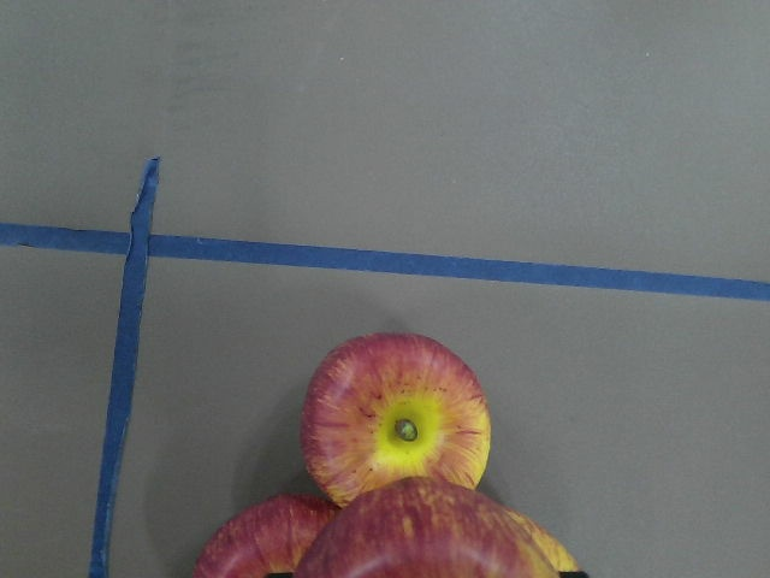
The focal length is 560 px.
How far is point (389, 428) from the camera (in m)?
0.192
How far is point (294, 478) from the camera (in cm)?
24.0
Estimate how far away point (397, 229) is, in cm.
25.8
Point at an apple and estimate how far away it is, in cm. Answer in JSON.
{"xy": [394, 410], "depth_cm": 19.2}
